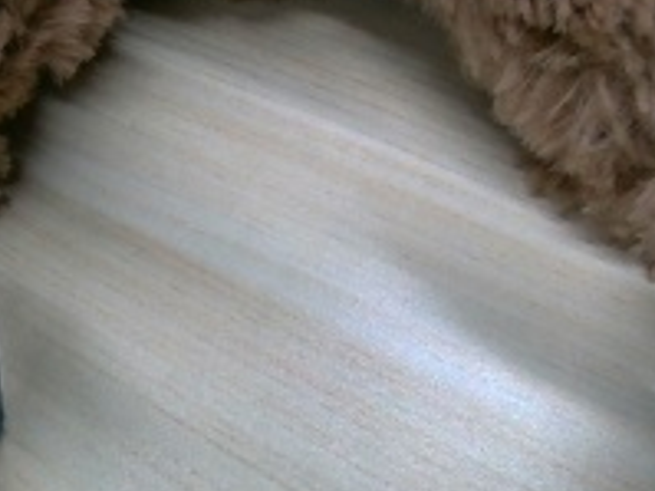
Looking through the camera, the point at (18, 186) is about 4.3 inches away.
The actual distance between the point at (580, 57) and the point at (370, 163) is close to 1.4 inches.
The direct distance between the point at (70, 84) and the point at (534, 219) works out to 3.1 inches.
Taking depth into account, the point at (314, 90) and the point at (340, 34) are 0.5 inches apart.
